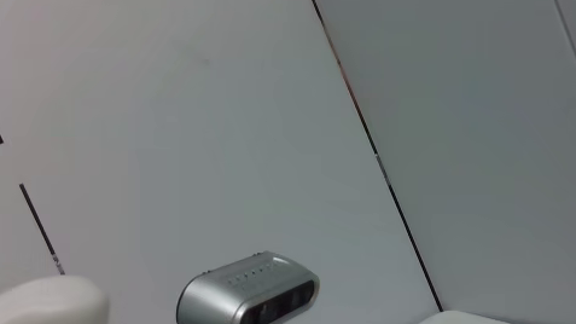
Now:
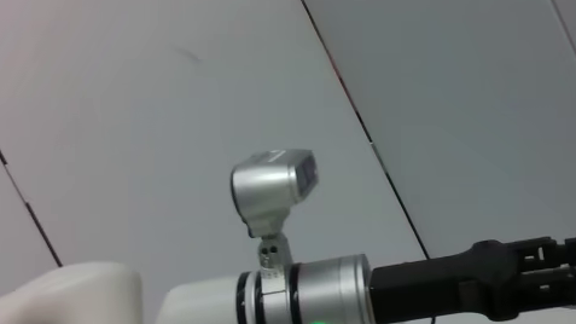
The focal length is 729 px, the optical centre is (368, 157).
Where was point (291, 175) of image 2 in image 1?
moved
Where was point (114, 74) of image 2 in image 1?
[119, 62]
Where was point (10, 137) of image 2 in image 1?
[8, 118]
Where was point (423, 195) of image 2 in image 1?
[422, 207]
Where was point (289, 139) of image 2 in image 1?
[291, 140]
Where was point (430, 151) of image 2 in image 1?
[433, 165]
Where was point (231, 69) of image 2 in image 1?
[238, 65]
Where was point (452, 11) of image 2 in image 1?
[466, 29]
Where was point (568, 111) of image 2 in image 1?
[575, 142]
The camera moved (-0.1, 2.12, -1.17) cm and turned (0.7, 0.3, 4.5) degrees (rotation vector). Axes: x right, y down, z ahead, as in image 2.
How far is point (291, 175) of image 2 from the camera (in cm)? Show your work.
Same point in image 1: it moved, so can't triangulate
Depth ≈ 47.7 cm
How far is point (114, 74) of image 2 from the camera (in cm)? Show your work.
Same point in image 1: (119, 62)
Lens distortion: small
With the camera's turn undone = (119, 62) rotated by (-0.7, -0.3, -4.5) degrees = (109, 91)
Parallax in y = 91 − 74 = 17 px
Pixels from centre = 91 − 157 = -66 px
Depth = (focal length × move down − pixels from centre × move ahead) ÷ parallax = (729 × 2.12 − (-66) × (-1.17)) ÷ 17 = (1545.48 − 77.22) ÷ 17 = 1468.26 ÷ 17 = 86.4 cm
